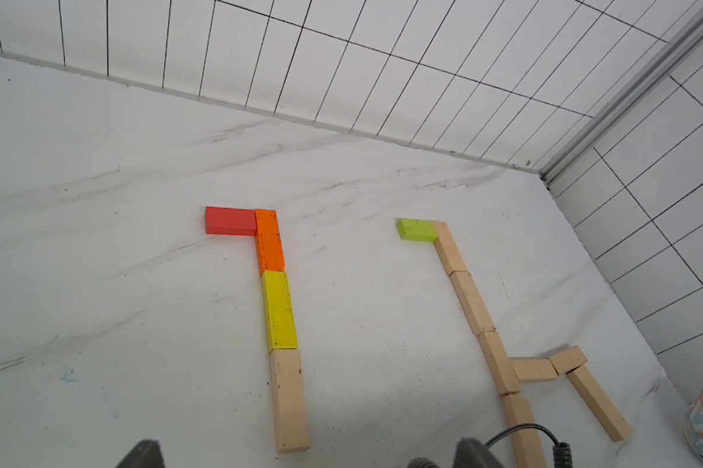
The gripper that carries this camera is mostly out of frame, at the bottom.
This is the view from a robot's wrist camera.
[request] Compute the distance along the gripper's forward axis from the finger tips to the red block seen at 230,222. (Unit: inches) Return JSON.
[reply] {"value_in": 14.5}
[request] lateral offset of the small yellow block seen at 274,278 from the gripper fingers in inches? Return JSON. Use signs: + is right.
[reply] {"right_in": -1.1}
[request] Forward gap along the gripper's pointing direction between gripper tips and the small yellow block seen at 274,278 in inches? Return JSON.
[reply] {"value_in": 12.6}
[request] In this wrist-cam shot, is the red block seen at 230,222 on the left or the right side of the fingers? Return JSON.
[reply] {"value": "left"}
